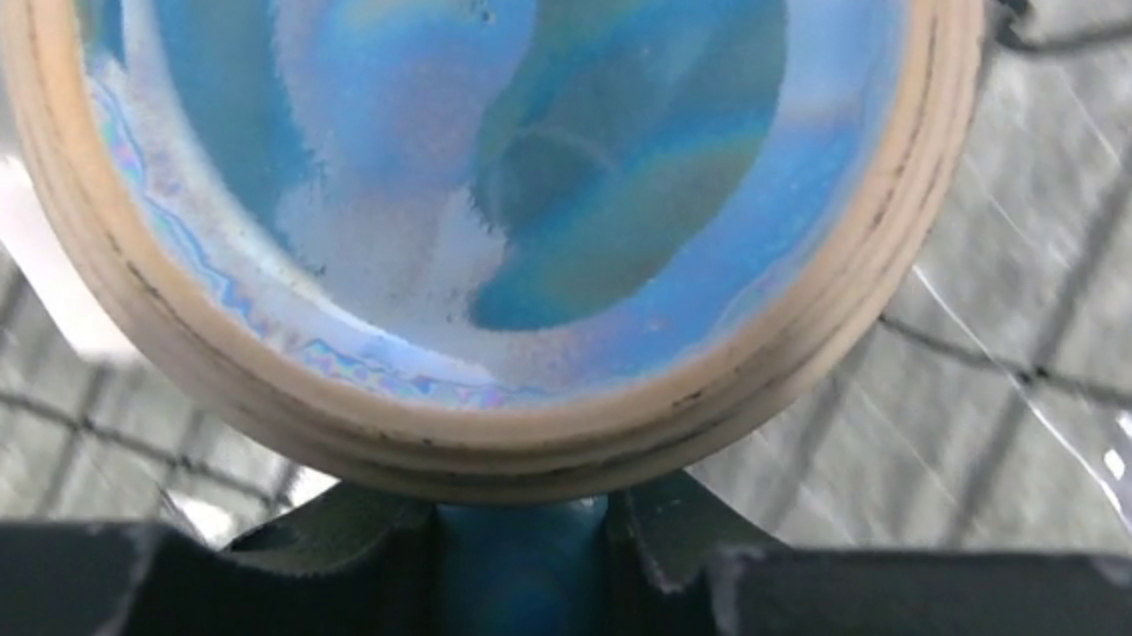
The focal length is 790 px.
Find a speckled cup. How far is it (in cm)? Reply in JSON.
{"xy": [493, 153], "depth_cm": 7.0}
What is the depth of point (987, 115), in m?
0.247
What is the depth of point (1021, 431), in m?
0.260
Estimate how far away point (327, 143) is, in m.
0.070
